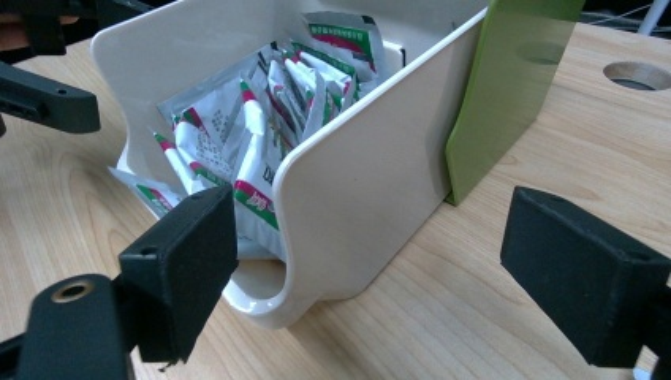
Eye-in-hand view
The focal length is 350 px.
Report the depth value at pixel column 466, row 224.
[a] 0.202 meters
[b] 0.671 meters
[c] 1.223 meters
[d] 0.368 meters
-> a
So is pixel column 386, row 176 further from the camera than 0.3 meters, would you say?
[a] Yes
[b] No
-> b
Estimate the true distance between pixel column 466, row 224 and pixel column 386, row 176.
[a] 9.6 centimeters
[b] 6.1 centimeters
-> a
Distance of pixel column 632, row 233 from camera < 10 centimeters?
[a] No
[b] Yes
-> a
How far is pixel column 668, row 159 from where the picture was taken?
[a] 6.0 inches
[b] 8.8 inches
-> b
